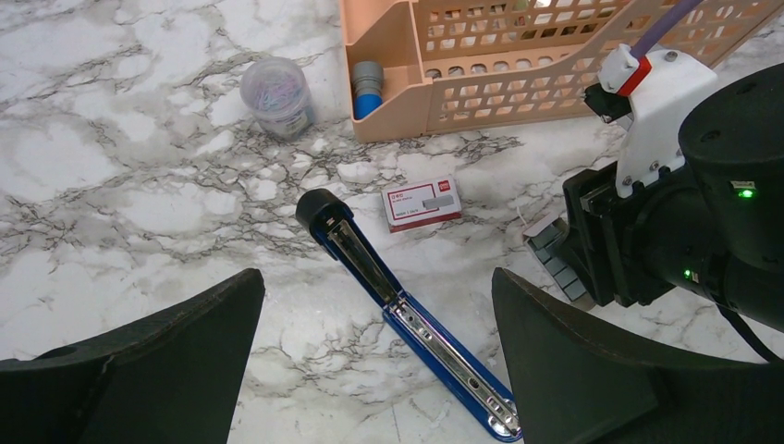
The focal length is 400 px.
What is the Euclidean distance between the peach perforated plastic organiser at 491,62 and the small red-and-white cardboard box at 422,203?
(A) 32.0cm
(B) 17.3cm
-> (B) 17.3cm
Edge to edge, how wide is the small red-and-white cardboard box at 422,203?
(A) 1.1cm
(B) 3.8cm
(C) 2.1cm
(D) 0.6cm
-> (B) 3.8cm
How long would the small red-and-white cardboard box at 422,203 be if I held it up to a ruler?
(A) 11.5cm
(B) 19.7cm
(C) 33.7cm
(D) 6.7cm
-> (D) 6.7cm
